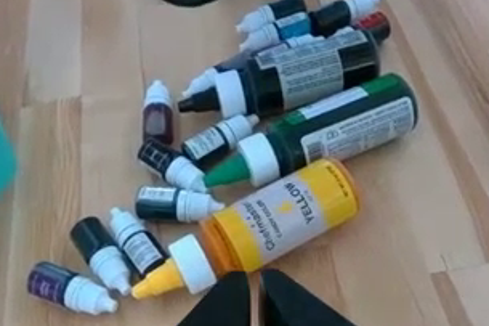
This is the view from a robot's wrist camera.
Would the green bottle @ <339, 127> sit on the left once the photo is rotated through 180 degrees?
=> yes
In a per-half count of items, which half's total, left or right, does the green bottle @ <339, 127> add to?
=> right
